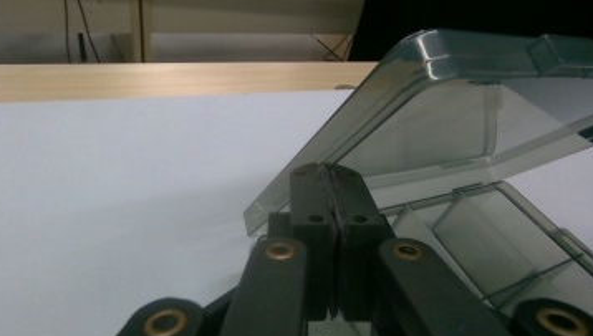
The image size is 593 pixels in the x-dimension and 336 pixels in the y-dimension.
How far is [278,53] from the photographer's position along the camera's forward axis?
6.574ft

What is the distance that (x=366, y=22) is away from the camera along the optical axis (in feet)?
4.308

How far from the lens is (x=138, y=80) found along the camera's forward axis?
0.360 m

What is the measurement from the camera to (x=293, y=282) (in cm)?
6.2

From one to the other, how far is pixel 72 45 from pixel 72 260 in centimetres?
175.9

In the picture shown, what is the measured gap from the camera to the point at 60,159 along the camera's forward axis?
232 mm

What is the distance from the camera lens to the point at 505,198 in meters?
0.249

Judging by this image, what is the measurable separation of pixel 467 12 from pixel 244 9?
850 mm

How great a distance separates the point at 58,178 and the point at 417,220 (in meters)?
0.220

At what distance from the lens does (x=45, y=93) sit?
31.2 cm

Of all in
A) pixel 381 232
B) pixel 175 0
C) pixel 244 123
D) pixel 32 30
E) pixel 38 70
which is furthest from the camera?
pixel 175 0

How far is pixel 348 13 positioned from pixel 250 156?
1.704 metres

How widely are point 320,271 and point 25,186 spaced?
21.6 cm

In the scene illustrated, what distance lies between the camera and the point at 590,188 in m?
0.365

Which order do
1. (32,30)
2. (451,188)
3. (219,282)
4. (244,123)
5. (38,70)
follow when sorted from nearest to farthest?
1. (219,282)
2. (451,188)
3. (244,123)
4. (38,70)
5. (32,30)

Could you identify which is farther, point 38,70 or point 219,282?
point 38,70

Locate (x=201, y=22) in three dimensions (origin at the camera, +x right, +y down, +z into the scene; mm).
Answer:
(-383, -584, 1436)

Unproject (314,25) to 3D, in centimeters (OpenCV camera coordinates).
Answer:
(8.2, -67.8, 172.3)

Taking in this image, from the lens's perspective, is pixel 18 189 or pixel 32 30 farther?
pixel 32 30

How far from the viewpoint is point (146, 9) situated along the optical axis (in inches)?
51.27

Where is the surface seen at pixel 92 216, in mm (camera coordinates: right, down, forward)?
(-120, 28, 206)

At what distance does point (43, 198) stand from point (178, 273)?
9.6cm

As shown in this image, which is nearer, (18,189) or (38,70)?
(18,189)
